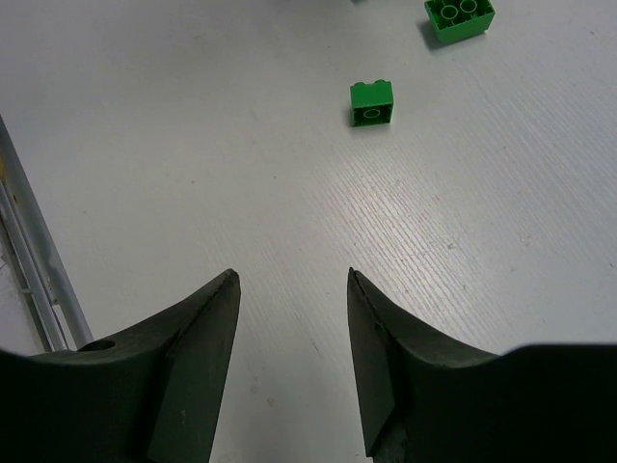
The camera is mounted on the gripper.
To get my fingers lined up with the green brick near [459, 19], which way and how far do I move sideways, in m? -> 0.130 to the right
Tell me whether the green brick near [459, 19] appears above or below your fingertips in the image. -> above
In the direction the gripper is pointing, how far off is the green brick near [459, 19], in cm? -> 25.7
